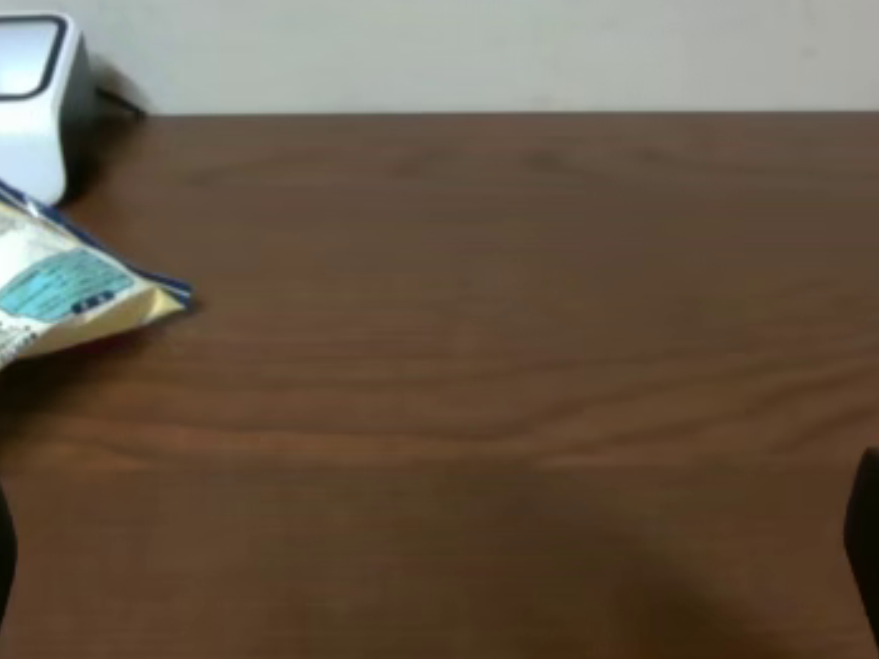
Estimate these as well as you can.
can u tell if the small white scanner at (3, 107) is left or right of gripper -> left
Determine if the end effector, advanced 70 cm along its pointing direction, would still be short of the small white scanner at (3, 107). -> No
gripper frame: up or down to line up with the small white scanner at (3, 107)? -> Down
